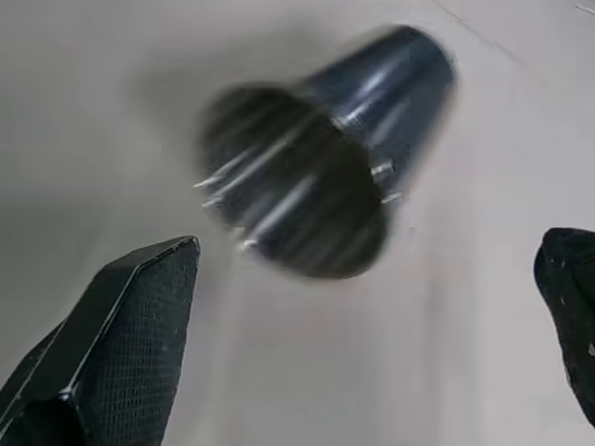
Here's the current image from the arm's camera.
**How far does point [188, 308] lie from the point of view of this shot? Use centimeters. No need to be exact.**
10 centimeters

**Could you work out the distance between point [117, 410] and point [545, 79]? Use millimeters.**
321 millimeters

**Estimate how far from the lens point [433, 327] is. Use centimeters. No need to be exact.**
17 centimeters

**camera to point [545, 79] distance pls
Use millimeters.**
309 millimeters

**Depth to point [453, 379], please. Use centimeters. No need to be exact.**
16 centimeters

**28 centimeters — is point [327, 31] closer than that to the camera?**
yes

